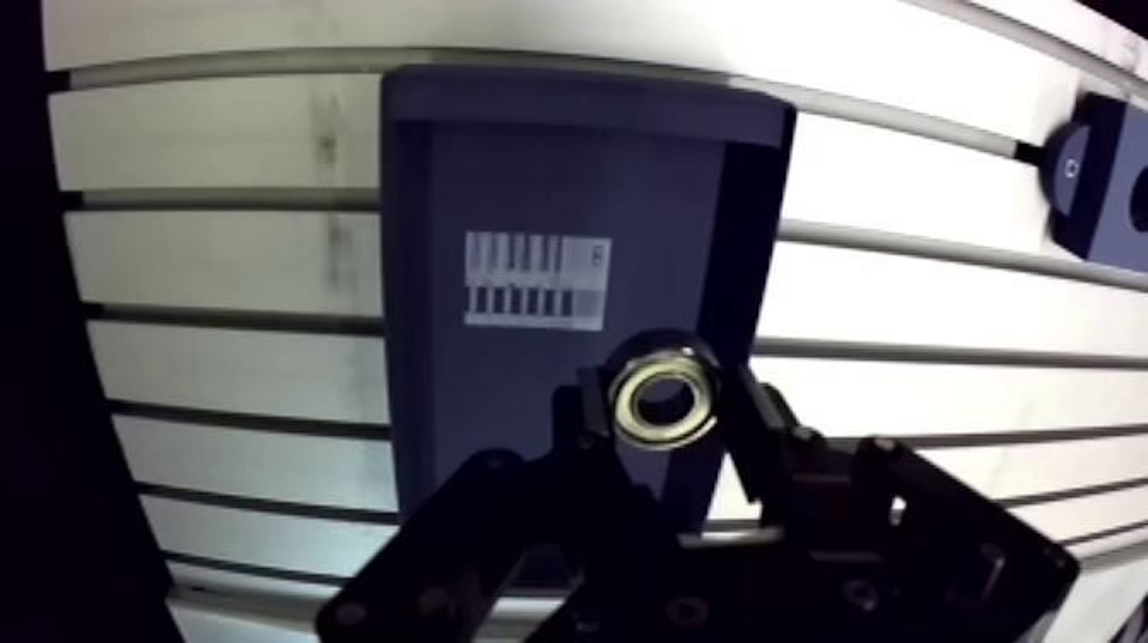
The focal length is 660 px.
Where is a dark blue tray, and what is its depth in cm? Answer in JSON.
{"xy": [511, 187], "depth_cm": 21.6}
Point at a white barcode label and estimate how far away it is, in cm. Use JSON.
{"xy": [535, 279], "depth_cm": 23.2}
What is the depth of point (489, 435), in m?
0.26
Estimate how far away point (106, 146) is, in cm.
20.4
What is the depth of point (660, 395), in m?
0.20
